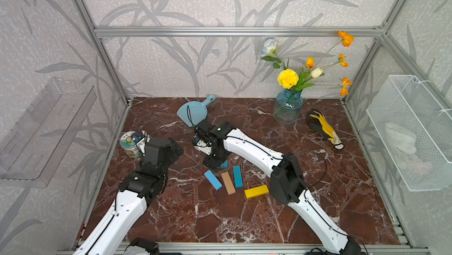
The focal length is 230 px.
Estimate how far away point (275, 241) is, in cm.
80.2
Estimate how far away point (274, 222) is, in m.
0.84
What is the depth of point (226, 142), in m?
0.70
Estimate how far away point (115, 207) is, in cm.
49.8
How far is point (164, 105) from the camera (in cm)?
121.2
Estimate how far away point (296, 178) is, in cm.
65.0
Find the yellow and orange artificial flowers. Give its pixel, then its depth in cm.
(294, 74), 88.7 cm
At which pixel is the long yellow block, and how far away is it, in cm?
(250, 192), 91.1 cm
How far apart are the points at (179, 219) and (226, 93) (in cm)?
66.3
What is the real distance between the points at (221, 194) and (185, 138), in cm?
31.5
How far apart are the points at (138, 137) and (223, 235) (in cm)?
44.8
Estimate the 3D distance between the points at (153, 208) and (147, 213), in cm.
2.7
